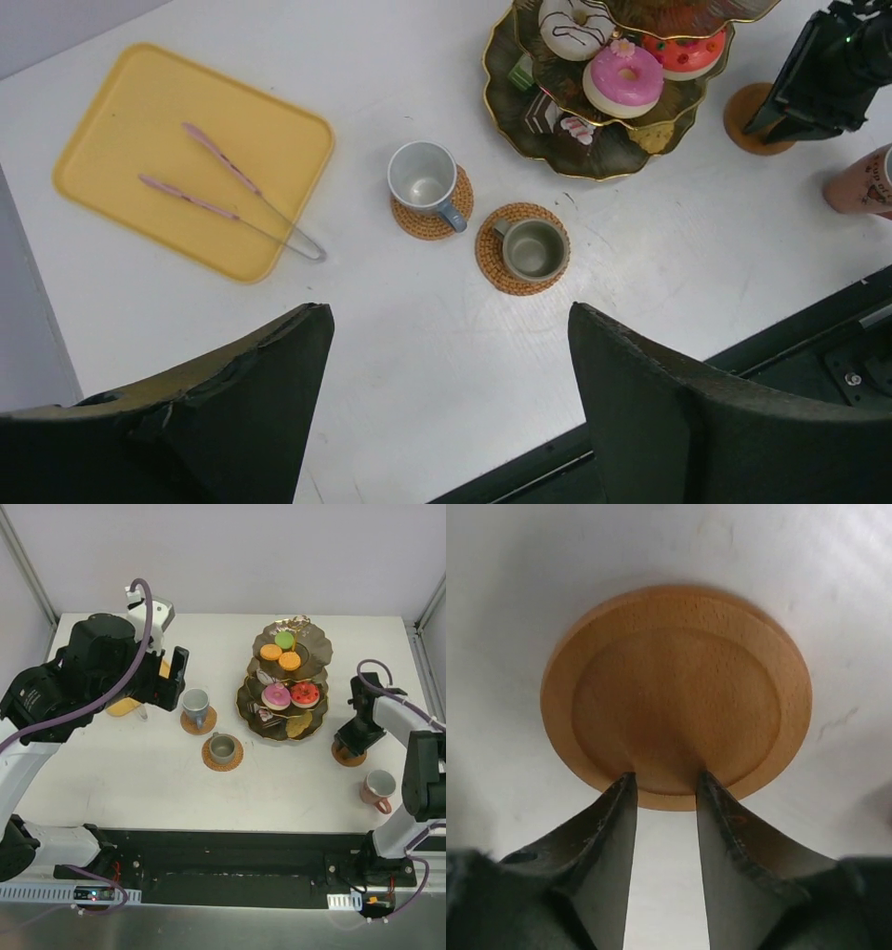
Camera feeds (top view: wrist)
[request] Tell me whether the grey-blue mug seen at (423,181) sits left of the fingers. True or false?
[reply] true
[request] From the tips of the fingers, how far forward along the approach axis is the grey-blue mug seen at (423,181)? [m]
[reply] Approximately 0.313 meters.
